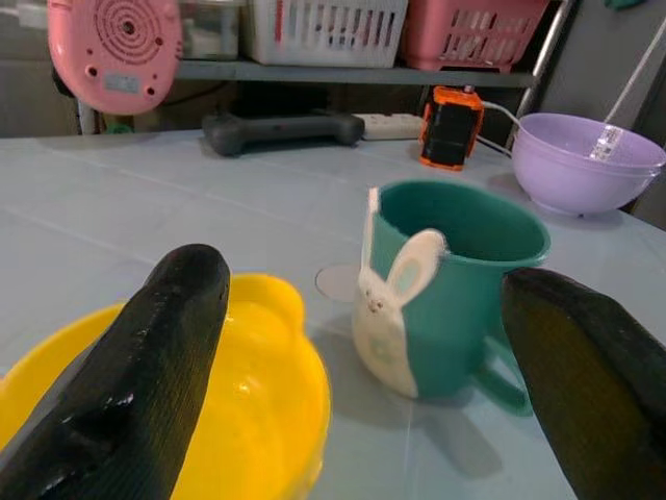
1. For the point at x=420, y=294 and the point at x=161, y=302, which is farther from the camera?
A) the point at x=161, y=302
B) the point at x=420, y=294
B
2. Now determine: the point at x=581, y=171 or the point at x=497, y=188, which is farther from the camera?
A) the point at x=497, y=188
B) the point at x=581, y=171
A
3. Depth to the point at x=204, y=189, please.
A) 43 millimeters
B) 194 millimeters
C) 411 millimeters
D) 91 millimeters
C
4. Estimate how far from the lens the point at x=528, y=183 is.
A) 458 millimeters
B) 311 millimeters
C) 144 millimeters
D) 212 millimeters
A
5. From the camera, how far is the point at x=8, y=327?
A) 137 millimeters
B) 234 millimeters
C) 400 millimeters
B
